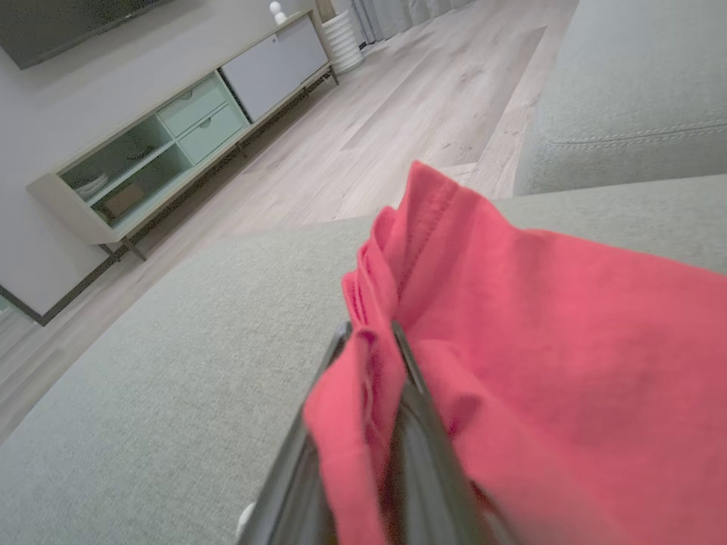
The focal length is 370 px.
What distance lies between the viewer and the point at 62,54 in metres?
1.77

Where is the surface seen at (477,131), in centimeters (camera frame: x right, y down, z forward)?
(37.4, -46.2, 125.9)

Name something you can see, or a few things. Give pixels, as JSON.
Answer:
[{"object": "red cloth", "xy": [523, 341]}]

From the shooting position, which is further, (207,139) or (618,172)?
(207,139)

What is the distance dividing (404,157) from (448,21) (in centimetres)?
208.4

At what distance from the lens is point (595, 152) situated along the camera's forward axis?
1.180 feet

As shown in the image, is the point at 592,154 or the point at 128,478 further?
the point at 592,154

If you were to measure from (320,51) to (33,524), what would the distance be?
294.5 centimetres

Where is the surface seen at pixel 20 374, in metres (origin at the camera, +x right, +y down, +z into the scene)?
(-1.426, 0.421, 1.476)

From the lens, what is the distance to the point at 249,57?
2.17 metres

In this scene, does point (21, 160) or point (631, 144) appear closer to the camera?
point (631, 144)

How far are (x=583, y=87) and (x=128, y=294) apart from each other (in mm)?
1709

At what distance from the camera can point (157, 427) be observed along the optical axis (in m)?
0.24

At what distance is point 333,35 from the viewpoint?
2.85m

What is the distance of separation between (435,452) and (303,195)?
1504mm

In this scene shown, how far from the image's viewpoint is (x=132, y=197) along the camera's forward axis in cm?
180.1

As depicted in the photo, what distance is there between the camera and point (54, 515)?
0.22 meters

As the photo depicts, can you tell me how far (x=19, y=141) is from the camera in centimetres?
164.4
